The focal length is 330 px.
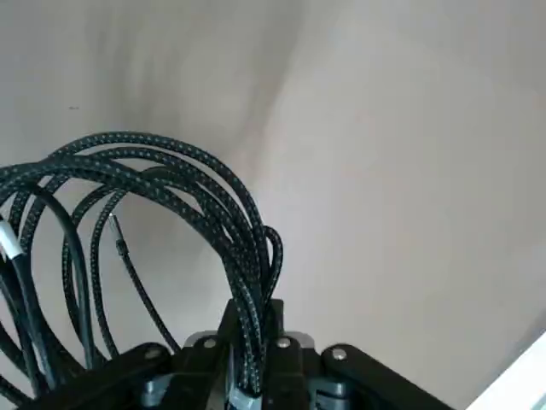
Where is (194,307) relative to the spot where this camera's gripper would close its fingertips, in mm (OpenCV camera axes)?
(-92, 72, 259)

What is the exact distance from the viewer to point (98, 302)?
0.919 ft

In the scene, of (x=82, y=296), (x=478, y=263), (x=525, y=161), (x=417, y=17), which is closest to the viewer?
(x=82, y=296)

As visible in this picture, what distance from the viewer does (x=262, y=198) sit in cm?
35.5

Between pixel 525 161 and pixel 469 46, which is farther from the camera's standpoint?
pixel 525 161

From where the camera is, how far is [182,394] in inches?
3.05

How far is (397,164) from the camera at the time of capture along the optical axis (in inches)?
13.36

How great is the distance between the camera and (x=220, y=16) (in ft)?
0.93

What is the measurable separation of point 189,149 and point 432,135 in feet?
0.85

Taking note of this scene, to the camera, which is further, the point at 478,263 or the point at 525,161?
the point at 478,263

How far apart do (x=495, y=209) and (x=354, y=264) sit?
0.540 ft

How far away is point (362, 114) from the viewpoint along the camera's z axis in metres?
0.32

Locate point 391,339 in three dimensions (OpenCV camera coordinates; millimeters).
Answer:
(158, 175, 445)

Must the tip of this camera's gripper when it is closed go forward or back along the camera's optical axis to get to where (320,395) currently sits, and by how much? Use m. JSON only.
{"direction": "back", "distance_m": 0.055}

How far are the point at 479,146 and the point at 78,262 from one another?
1.177 ft

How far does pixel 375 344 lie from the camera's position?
449mm

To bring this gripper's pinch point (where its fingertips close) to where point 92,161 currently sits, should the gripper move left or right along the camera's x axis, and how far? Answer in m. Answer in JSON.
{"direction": "left", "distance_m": 0.072}

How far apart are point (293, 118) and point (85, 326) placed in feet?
0.78

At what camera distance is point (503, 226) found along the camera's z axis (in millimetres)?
370

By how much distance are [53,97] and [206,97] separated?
14.4 centimetres

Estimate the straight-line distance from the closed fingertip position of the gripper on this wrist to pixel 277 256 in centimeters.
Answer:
4.2

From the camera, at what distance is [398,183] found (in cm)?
34.8

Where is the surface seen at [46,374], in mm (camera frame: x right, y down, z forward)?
(-115, 83, 166)

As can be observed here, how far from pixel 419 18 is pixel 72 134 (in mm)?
339

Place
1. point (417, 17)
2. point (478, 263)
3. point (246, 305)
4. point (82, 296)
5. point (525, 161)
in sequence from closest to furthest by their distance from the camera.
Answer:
point (246, 305) < point (82, 296) < point (417, 17) < point (525, 161) < point (478, 263)

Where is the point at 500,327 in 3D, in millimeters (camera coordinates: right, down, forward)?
(301, 157, 436)

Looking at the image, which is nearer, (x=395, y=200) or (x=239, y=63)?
(x=239, y=63)
